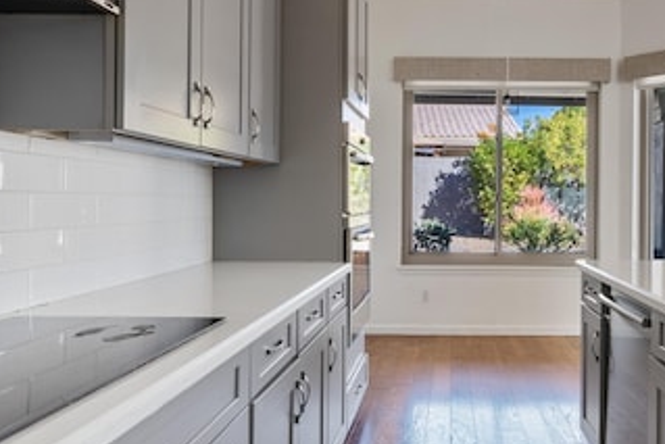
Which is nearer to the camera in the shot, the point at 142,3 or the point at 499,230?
the point at 142,3

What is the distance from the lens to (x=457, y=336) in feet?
16.7

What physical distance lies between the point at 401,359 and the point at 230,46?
2869 millimetres

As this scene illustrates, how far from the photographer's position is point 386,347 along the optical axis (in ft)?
15.8

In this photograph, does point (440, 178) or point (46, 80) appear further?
point (440, 178)

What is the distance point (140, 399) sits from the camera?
0.93 meters

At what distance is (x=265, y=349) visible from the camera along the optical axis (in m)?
1.62

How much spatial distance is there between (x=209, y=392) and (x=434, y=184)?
13.8 ft

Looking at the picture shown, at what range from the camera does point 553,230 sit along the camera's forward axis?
5.07 m

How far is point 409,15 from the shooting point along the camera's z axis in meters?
5.10

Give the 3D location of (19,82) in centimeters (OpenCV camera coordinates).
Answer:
(-70, -33, 156)

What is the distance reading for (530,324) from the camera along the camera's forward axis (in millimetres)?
5037

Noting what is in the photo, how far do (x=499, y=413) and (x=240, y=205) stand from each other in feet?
5.80

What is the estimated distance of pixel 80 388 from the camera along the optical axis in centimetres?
95

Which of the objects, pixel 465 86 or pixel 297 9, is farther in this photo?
pixel 465 86

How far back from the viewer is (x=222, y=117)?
216cm

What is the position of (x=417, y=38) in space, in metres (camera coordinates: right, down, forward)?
(0.74, -1.56, 5.10)

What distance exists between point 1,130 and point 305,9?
1.60 meters

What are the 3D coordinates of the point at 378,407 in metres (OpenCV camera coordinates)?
(0.28, 1.04, 3.50)

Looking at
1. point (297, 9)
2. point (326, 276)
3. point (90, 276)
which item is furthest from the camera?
point (297, 9)

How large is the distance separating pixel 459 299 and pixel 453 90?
70.9 inches

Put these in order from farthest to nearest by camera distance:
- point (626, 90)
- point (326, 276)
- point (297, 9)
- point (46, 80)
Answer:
point (626, 90) > point (297, 9) > point (326, 276) > point (46, 80)

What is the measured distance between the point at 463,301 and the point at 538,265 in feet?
2.34
